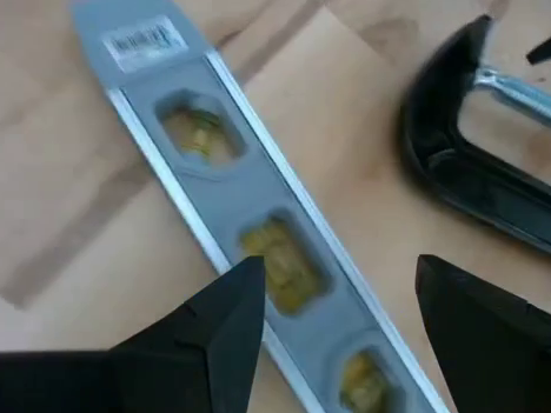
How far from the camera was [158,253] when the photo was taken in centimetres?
13.3

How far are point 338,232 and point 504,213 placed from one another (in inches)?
2.90

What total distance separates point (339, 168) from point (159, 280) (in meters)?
0.080

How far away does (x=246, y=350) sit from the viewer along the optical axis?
0.083 metres

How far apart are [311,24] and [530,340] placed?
0.500 ft

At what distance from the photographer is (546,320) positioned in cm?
6.6

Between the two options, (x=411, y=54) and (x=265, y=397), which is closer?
(x=265, y=397)

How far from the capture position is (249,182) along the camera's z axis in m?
0.131

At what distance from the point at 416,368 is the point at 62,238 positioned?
0.126 metres

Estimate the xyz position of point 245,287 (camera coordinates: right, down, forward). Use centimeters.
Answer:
(-0.6, 1.7, 8.3)

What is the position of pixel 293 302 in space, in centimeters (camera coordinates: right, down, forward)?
(0.6, 3.3, 13.0)

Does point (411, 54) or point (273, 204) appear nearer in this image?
point (273, 204)

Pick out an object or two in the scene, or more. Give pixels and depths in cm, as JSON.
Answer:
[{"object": "blue-silver level", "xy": [224, 194], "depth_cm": 12.9}]

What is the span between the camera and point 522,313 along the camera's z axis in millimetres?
68

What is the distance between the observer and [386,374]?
0.420 ft

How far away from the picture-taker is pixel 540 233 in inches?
6.19

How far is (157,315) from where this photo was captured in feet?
0.423

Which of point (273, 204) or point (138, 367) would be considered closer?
point (138, 367)
